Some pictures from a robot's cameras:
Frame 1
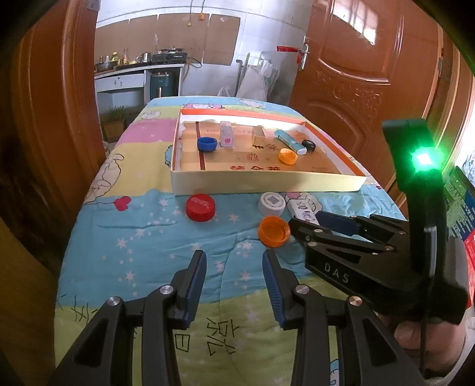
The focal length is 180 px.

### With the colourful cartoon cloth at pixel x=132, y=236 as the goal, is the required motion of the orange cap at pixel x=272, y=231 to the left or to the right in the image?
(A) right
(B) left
(B)

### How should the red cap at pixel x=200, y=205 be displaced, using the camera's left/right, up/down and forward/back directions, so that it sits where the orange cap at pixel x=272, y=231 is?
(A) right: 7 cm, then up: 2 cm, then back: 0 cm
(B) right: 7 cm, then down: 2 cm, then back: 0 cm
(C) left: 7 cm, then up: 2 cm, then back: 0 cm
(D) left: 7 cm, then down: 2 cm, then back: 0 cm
(B)

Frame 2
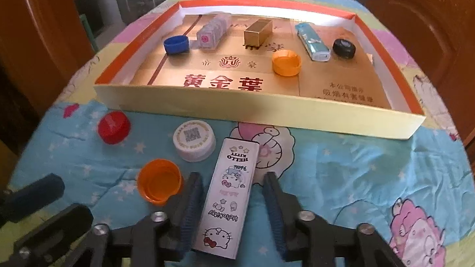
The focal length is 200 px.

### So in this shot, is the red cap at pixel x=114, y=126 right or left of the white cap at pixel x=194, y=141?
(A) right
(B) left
(B)

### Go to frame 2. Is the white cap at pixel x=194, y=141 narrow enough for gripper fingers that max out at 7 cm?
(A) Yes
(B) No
(A)

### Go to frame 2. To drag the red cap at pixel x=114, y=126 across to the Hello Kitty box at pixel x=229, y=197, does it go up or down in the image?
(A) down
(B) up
(A)

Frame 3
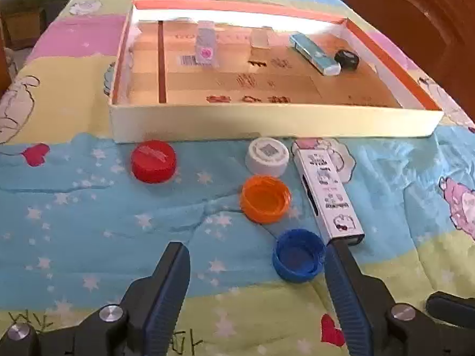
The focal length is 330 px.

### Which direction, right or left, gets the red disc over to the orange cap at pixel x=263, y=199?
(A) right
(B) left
(A)

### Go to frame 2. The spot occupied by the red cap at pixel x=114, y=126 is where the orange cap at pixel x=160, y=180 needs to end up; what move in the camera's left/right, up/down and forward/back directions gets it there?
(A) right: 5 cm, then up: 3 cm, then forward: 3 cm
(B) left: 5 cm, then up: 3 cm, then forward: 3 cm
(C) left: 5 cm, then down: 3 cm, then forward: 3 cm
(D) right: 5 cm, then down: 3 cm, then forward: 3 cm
(B)

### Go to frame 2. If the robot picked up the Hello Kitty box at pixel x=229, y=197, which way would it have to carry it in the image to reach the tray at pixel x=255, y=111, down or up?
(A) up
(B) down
(A)

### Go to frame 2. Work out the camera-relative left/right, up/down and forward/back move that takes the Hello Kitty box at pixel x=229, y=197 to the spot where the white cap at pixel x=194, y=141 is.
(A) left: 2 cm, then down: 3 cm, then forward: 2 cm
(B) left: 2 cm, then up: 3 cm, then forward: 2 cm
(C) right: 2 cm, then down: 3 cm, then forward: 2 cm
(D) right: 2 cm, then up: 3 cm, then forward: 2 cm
(B)

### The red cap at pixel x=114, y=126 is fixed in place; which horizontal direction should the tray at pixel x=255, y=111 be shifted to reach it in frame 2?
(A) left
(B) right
(A)

